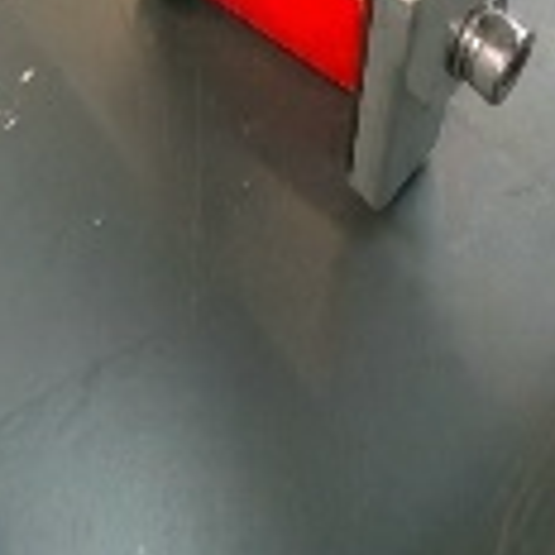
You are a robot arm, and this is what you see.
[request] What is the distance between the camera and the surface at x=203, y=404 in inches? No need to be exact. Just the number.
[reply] 5
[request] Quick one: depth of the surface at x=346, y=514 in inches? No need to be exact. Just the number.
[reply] 5
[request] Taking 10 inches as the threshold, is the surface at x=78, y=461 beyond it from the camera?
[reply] no
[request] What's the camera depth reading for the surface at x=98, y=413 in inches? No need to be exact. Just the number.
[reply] 5
